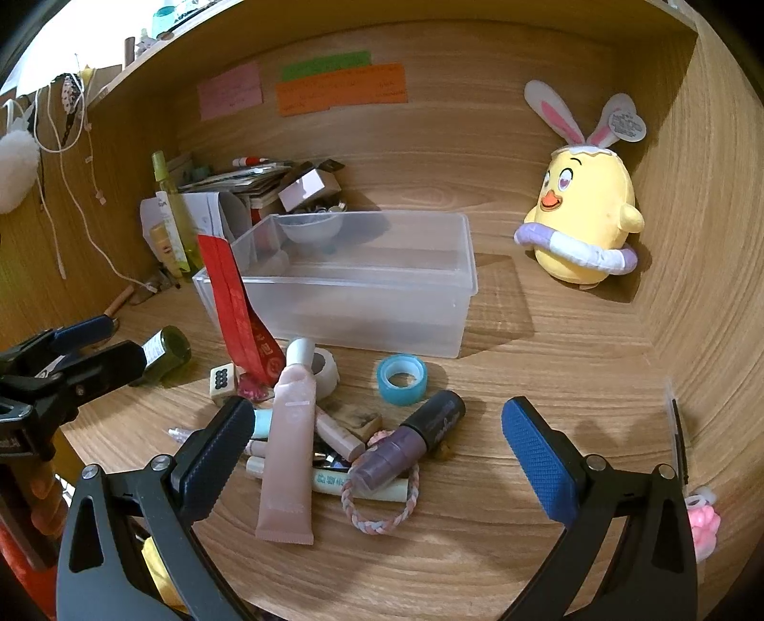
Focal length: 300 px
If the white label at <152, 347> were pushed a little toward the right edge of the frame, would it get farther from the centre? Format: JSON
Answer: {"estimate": "no"}
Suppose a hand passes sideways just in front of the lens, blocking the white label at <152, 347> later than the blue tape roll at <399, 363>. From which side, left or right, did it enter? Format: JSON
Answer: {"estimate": "right"}
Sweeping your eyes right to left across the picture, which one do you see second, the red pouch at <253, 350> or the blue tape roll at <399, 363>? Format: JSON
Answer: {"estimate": "the red pouch"}
